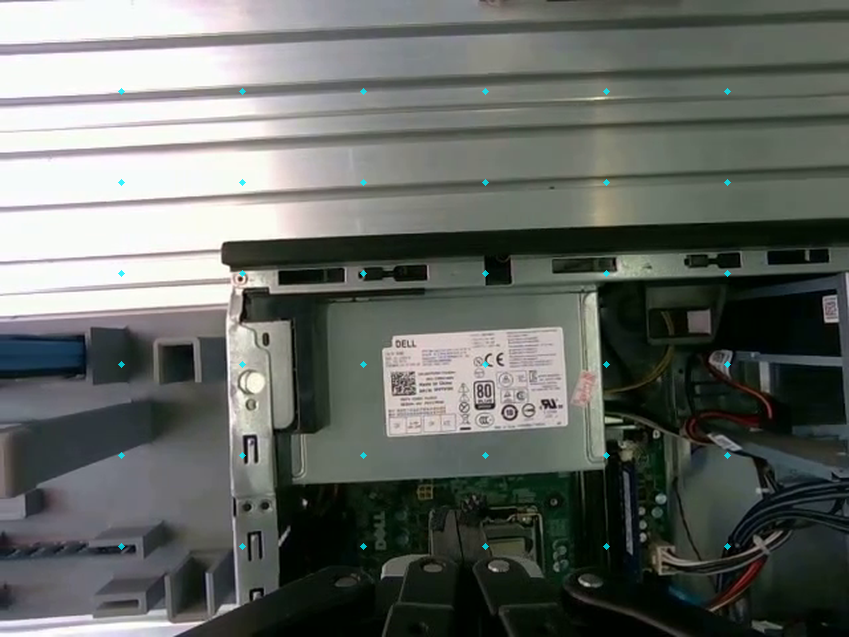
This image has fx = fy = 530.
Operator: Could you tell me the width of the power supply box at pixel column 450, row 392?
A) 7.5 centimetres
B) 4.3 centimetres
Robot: A
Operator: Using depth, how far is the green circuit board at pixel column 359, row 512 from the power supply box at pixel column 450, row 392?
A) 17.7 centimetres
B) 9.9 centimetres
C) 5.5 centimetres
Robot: A
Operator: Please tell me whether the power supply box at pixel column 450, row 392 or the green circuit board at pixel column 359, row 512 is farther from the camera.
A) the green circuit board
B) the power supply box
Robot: A
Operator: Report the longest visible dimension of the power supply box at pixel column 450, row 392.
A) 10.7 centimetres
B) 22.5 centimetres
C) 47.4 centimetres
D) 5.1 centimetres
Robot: A
